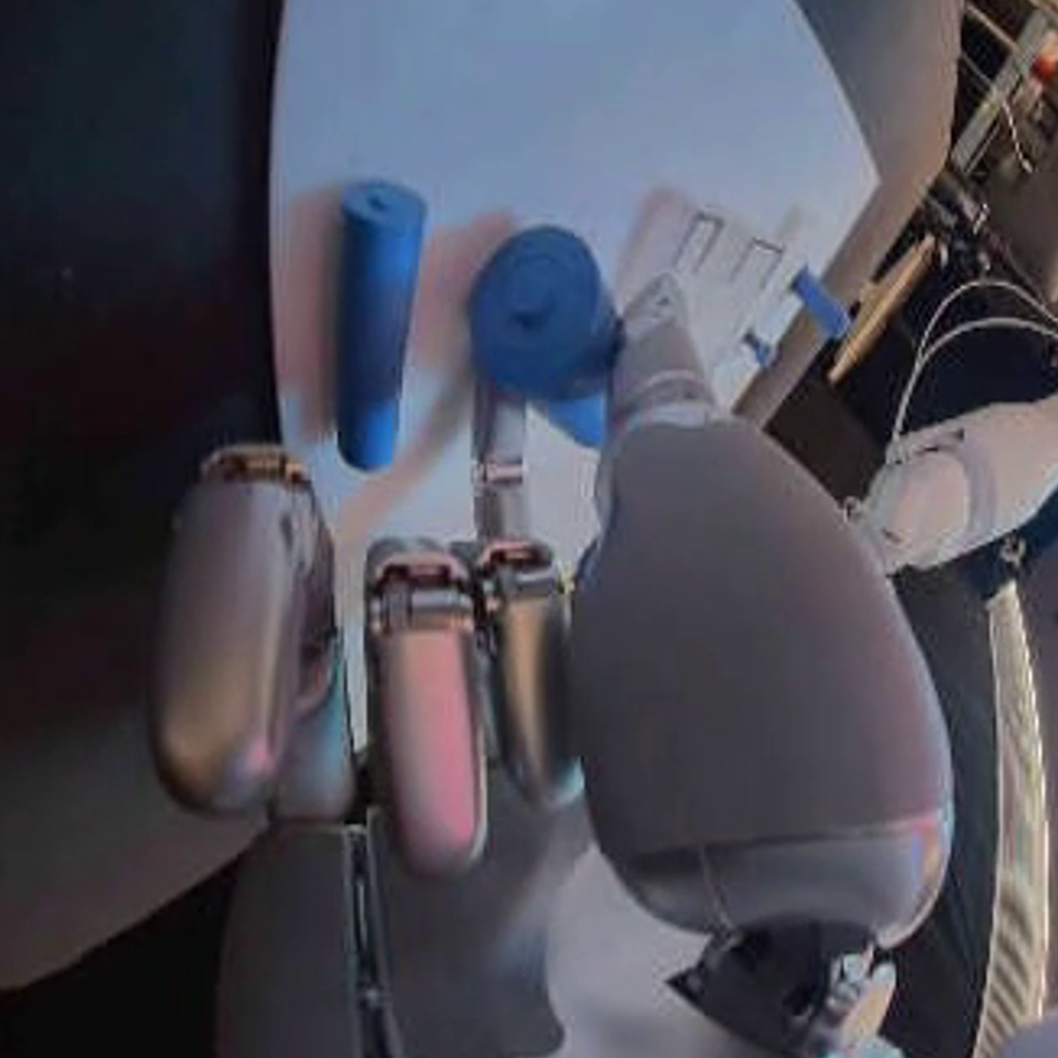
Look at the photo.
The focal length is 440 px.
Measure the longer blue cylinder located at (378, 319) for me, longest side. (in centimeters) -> ~5.0 centimeters.
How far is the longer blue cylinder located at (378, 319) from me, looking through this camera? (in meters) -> ~0.072 meters.
